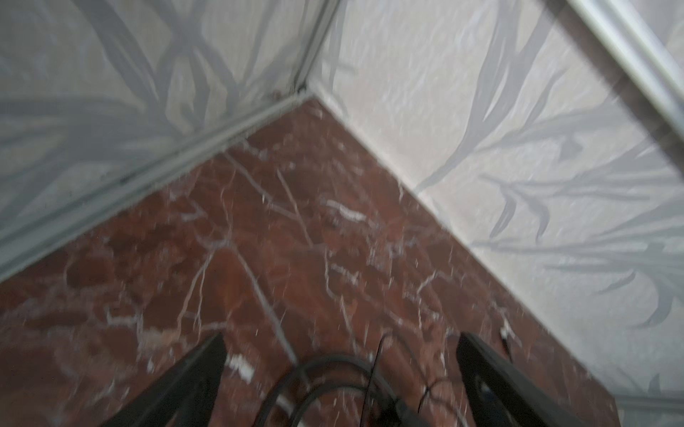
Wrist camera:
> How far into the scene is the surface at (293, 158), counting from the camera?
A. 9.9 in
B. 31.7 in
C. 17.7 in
C.
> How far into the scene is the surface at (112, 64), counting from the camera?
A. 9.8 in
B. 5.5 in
A.
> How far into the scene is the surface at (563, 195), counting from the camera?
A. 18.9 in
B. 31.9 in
A.
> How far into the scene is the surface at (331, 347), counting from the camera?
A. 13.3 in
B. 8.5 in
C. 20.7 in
A.
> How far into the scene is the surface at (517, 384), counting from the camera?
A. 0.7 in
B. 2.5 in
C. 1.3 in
B.
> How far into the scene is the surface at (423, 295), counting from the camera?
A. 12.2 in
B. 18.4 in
B.
